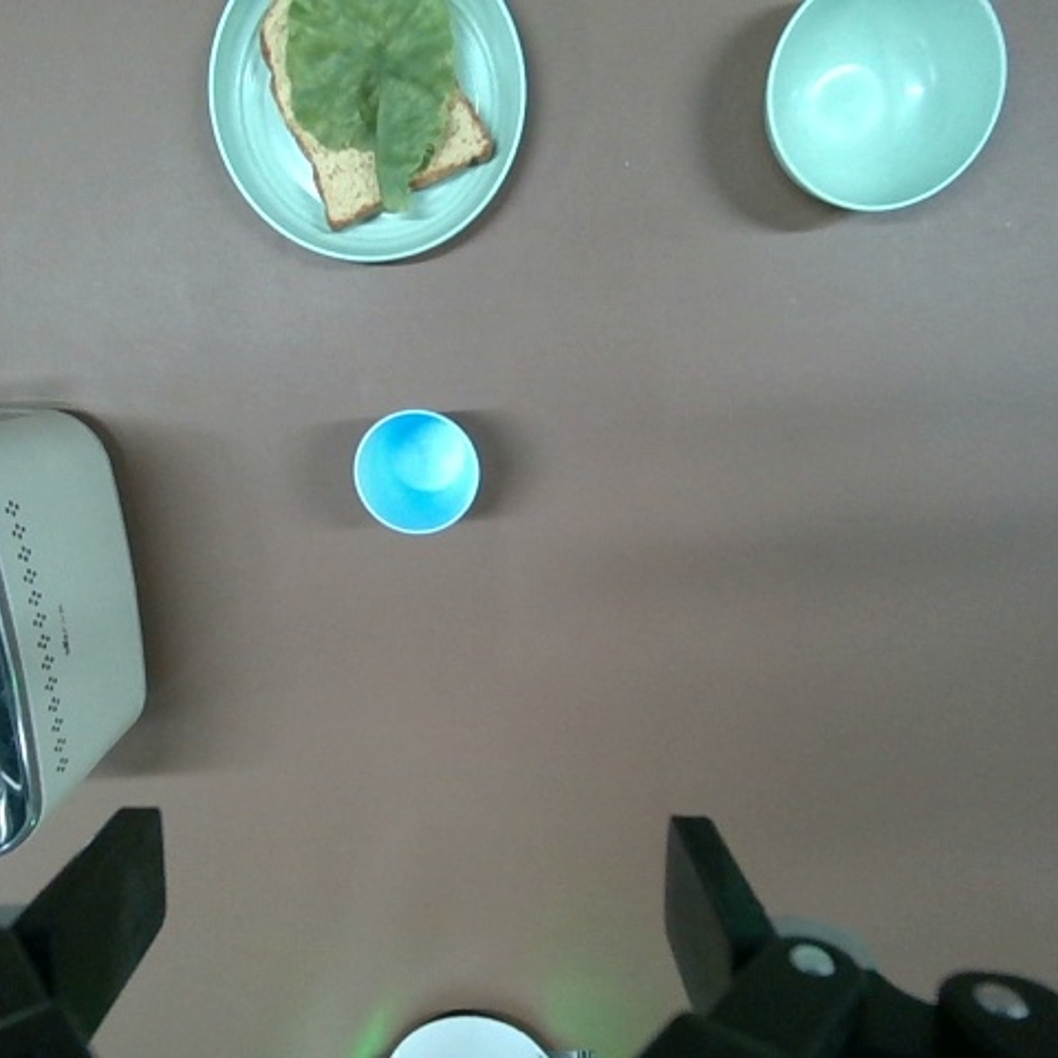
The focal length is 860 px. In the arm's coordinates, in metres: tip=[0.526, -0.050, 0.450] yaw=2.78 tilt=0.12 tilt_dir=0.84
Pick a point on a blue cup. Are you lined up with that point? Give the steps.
Blue cup: at (415, 461)
Where the gripper would land: (483, 497)
Gap right in the picture ≈ -0.045 m
Gap up in the picture ≈ 0.029 m
Picture right, in the arm's axes = (cos(yaw), sin(yaw)) = (cos(2.78), sin(2.78)) = (-0.935, 0.354)
Picture up, in the arm's axes = (-sin(yaw), cos(yaw)) = (-0.354, -0.935)
Move = gap right × picture right + gap up × picture up = -0.045 × (-0.935, 0.354) + 0.029 × (-0.354, -0.935) = (0.032, -0.043) m
New position = tip + move = (0.526, -0.050) + (0.032, -0.043) = (0.558, -0.093) m
Distance to move = √(0.032² + (-0.043)²) = 0.054 m
Lined up (within 0.02 m)? 0.054 ≥ 0.02, so no
